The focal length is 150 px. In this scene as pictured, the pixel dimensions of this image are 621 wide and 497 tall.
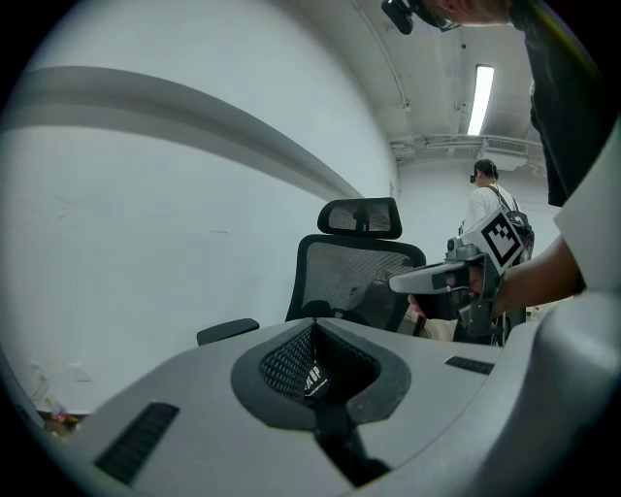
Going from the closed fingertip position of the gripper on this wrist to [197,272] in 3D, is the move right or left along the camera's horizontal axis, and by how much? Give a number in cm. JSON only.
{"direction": "left", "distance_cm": 47.1}

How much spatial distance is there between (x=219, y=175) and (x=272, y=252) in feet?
1.534

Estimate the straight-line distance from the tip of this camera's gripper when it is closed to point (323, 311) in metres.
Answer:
0.482

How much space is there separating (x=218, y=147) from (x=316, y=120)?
0.602 m

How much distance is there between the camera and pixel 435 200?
2.530 m

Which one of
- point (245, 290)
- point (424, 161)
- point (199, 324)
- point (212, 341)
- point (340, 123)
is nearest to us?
point (212, 341)

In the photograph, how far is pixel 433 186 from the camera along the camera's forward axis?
99.81 inches

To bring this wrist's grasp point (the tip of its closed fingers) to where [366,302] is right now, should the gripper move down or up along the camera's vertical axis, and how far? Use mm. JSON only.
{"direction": "down", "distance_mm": 137}

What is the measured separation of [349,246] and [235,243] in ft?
1.668

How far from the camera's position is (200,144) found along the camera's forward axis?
1.418 feet

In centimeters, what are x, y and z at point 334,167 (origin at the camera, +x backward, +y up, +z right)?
(-92.1, 55.3, 15.6)

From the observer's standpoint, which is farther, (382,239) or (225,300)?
(225,300)

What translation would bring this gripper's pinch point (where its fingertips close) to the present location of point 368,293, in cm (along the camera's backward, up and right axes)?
(-37.5, -10.7, 19.2)

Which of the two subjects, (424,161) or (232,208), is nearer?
(232,208)

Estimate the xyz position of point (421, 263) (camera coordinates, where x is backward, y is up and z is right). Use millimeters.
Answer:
(-404, -49, 353)

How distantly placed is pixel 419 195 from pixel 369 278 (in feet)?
11.139

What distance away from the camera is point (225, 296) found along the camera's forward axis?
1.994 feet

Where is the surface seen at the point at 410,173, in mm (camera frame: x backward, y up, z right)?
(-2813, 1749, 2316)

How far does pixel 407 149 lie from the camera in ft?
7.810

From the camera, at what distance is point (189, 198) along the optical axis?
45.0 cm

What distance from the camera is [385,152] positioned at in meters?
2.089

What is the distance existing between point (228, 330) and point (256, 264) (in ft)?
1.161

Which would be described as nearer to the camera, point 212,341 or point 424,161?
point 212,341

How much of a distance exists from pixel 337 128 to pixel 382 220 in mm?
898

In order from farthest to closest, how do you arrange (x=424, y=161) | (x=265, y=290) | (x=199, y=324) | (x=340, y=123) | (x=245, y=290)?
(x=424, y=161), (x=340, y=123), (x=265, y=290), (x=245, y=290), (x=199, y=324)

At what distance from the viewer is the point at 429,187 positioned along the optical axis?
2587 millimetres

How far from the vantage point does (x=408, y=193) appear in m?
2.898
